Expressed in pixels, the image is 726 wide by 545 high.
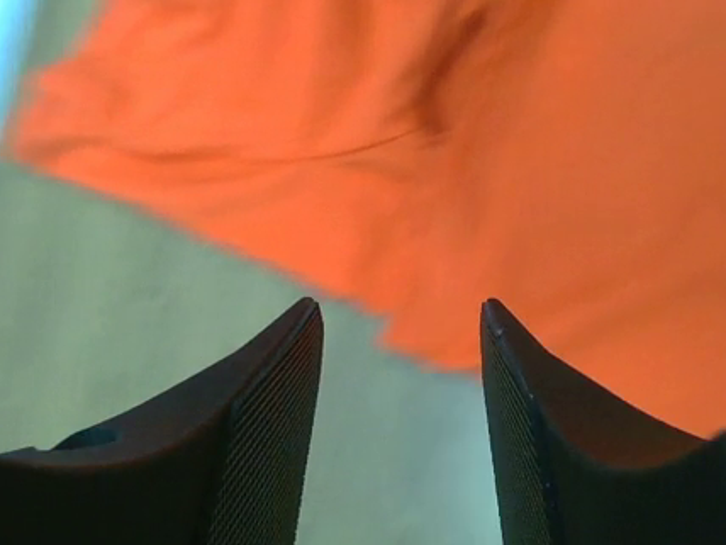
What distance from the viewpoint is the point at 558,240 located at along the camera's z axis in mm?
273

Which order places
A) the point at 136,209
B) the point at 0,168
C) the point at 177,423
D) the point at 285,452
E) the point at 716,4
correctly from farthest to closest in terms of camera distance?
the point at 0,168, the point at 136,209, the point at 716,4, the point at 285,452, the point at 177,423

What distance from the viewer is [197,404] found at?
9.1 centimetres

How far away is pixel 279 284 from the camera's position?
0.33 metres

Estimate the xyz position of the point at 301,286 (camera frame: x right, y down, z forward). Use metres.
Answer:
(-0.029, 0.006, 0.321)

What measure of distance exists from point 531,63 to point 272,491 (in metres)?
0.23

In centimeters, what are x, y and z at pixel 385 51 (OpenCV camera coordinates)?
(1.0, -9.6, 28.5)

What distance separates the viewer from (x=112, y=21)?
35.3 centimetres

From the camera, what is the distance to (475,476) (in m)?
0.29

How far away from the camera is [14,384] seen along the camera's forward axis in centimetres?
38.8

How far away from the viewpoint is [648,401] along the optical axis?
258mm

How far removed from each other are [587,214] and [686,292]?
1.96 inches

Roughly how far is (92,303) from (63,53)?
14.1 centimetres

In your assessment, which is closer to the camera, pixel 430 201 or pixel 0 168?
pixel 430 201

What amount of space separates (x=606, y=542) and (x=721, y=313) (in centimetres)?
23.1

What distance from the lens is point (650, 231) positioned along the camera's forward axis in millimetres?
259

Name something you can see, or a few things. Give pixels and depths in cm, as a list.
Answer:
- orange t-shirt [642, 106]: 26.2 cm

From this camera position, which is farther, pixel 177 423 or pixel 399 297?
pixel 399 297
